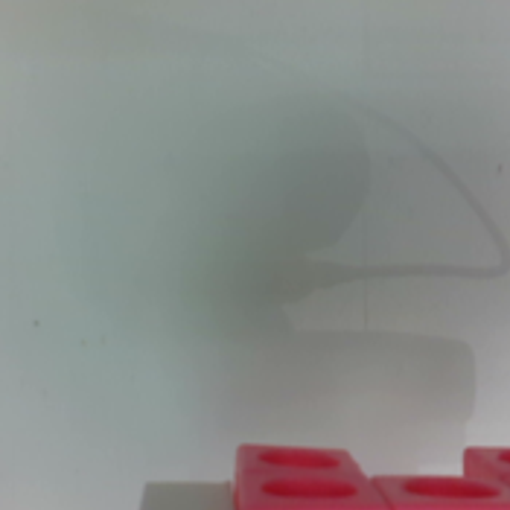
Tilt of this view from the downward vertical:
7°
